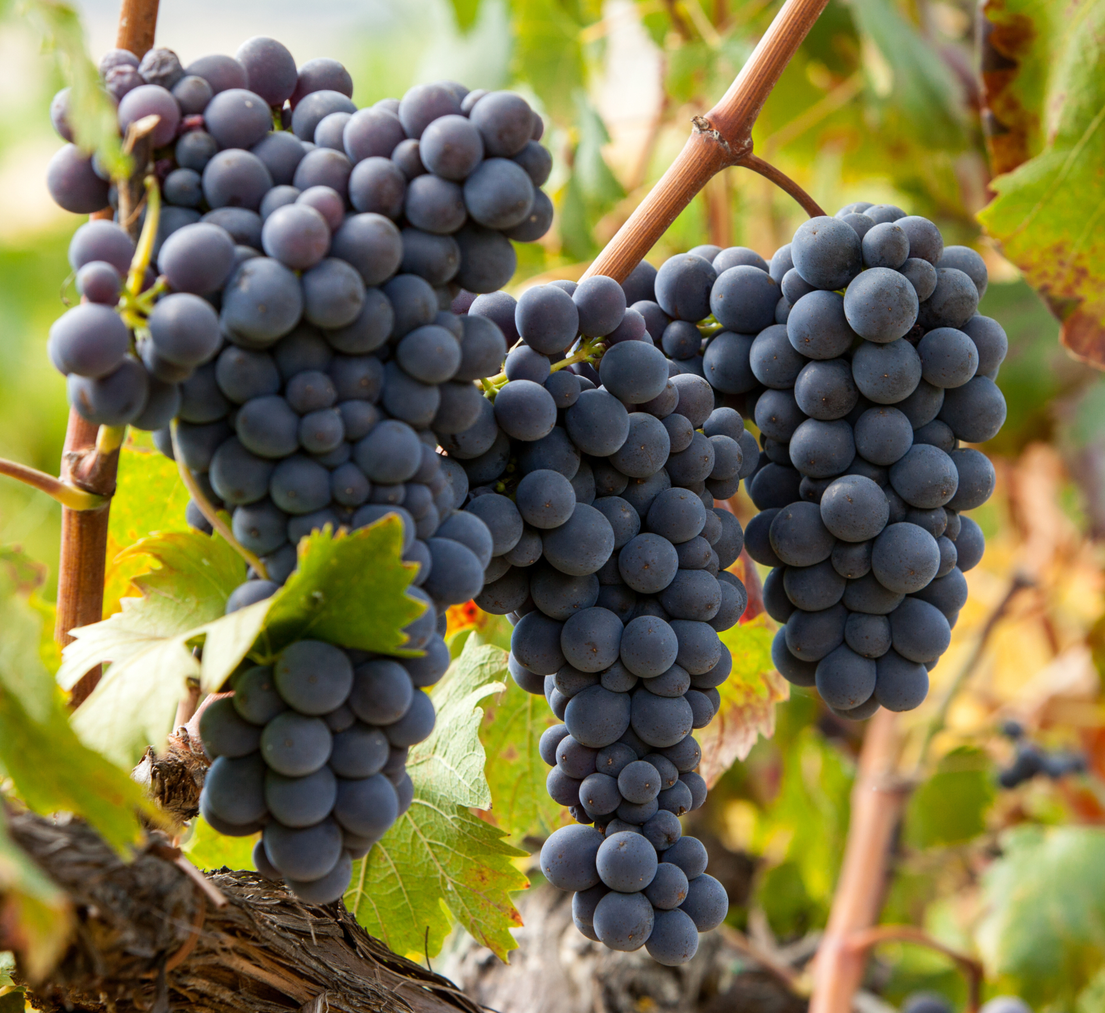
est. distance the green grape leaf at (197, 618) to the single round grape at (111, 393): 6.2 cm
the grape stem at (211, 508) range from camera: 32.2 cm
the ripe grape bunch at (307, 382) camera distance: 30.5 cm
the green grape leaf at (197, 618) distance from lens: 33.5 cm
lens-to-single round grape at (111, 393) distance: 29.4 cm
